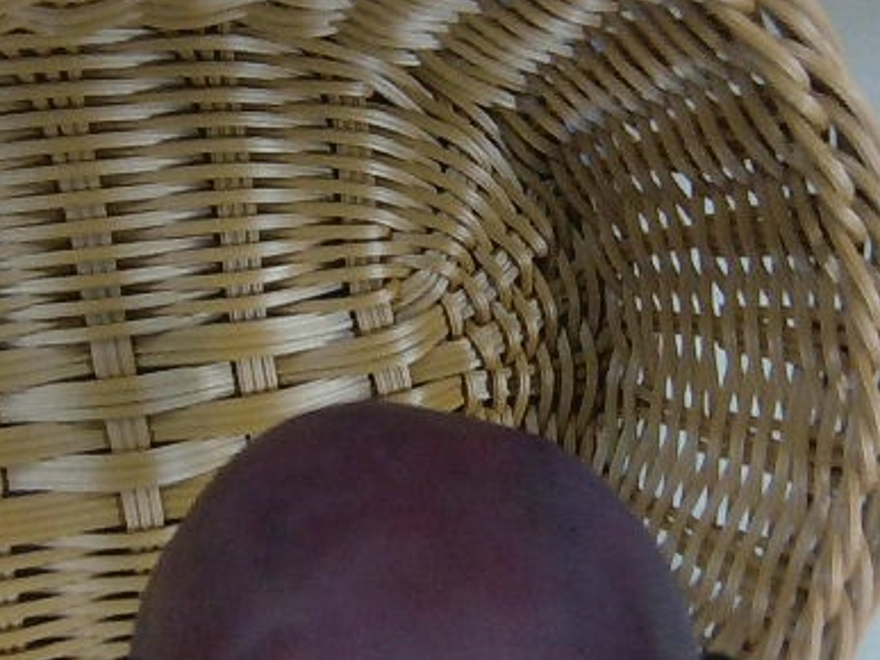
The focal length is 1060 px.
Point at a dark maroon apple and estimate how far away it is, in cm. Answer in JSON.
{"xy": [414, 645], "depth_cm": 12.8}
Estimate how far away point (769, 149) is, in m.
0.209
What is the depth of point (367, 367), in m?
0.246
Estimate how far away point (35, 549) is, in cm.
23.9
